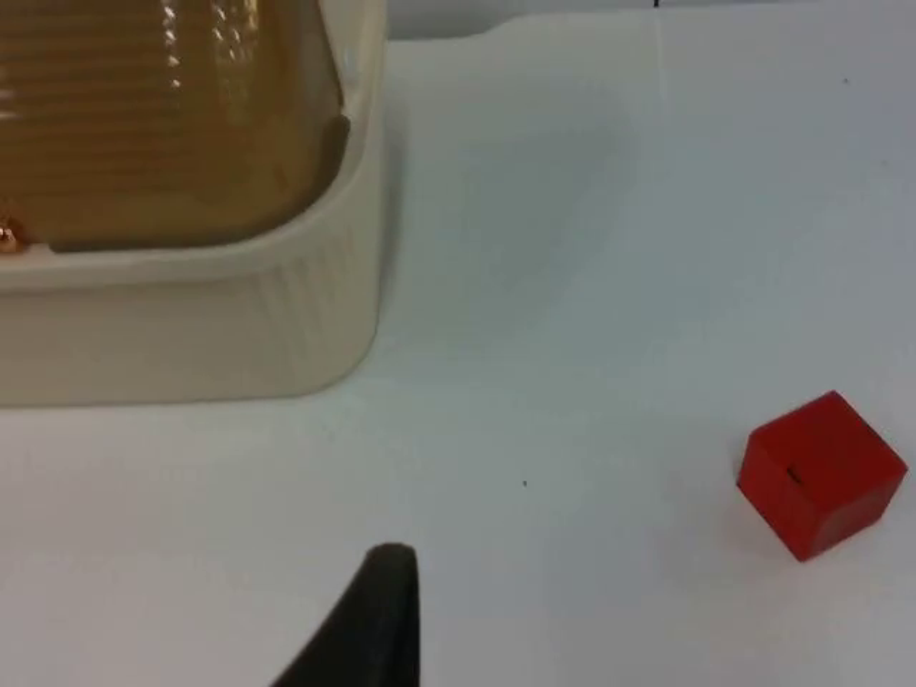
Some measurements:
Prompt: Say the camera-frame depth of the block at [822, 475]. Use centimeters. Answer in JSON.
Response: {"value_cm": 39.3}

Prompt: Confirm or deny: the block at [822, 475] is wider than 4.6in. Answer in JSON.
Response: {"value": false}

